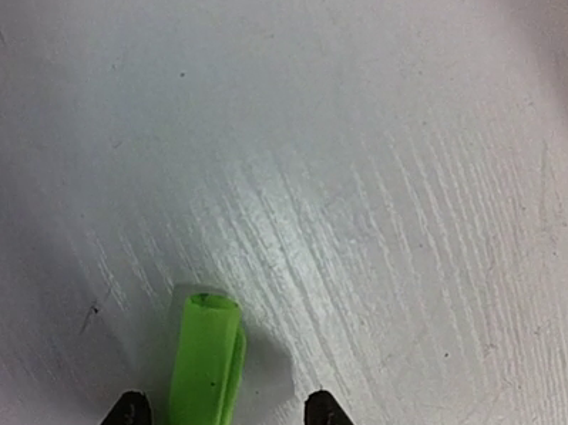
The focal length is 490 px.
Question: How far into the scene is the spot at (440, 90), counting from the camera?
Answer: 10.7 centimetres

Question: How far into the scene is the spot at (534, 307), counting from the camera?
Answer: 12.7 centimetres

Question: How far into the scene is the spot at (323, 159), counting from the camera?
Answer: 10.1 centimetres

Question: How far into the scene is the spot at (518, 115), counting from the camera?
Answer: 11.5 centimetres

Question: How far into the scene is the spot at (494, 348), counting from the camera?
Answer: 12.4 centimetres

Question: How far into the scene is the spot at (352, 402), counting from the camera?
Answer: 11.3 centimetres

